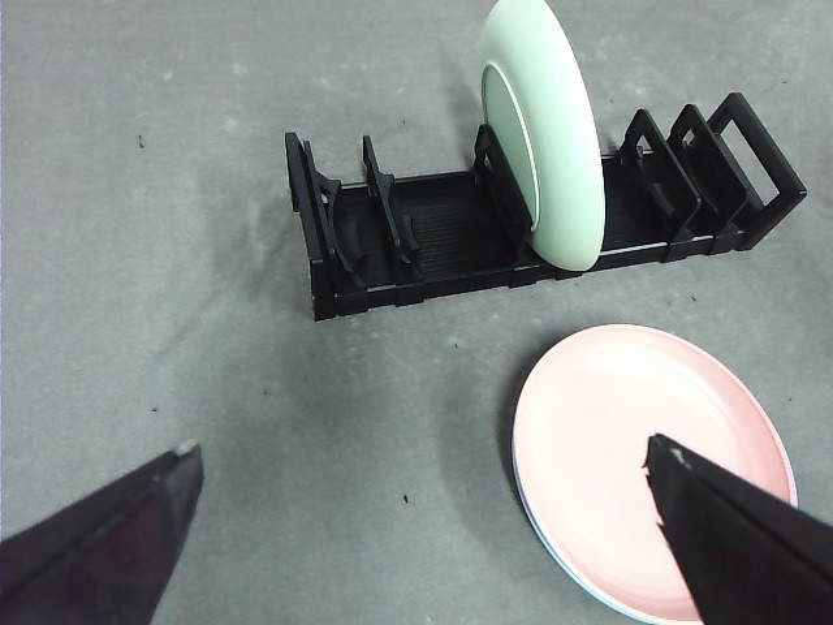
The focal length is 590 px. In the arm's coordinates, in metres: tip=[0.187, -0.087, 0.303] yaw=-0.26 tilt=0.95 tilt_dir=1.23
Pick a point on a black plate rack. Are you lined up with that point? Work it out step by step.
Black plate rack: at (423, 248)
Where the gripper would land if lowered vertically: (374, 620)
Error right in the image: about 0.027 m
Error up in the image: about 0.273 m
Image right, in the arm's axes = (cos(yaw), sin(yaw)) = (cos(-0.26), sin(-0.26)) = (0.966, -0.257)
Image up, in the arm's axes = (-sin(yaw), cos(yaw)) = (0.257, 0.966)
Move = error right * image right + error up * image up = 0.027 * (0.966, -0.257) + 0.273 * (0.257, 0.966) = (0.096, 0.257) m
New position = tip + move = (0.187, -0.087) + (0.096, 0.257) = (0.283, 0.170) m
Length of the move = sqrt(0.096^2 + 0.257^2) = 0.274 m
Lined up (within 0.02 m)? 0.274 >= 0.02, so no
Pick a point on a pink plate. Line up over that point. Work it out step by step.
Pink plate: at (614, 384)
Where the gripper would land if lowered vertically: (374, 620)
Error right in the image: about 0.172 m
Error up in the image: about 0.158 m
Image right, in the arm's axes = (cos(yaw), sin(yaw)) = (cos(-0.26), sin(-0.26)) = (0.966, -0.257)
Image up, in the arm's axes = (-sin(yaw), cos(yaw)) = (0.257, 0.966)
Move = error right * image right + error up * image up = 0.172 * (0.966, -0.257) + 0.158 * (0.257, 0.966) = (0.207, 0.108) m
New position = tip + move = (0.187, -0.087) + (0.207, 0.108) = (0.394, 0.021) m
Length of the move = sqrt(0.207^2 + 0.108^2) = 0.233 m
Lined up before moving (within 0.02 m)? 0.233 >= 0.02, so no
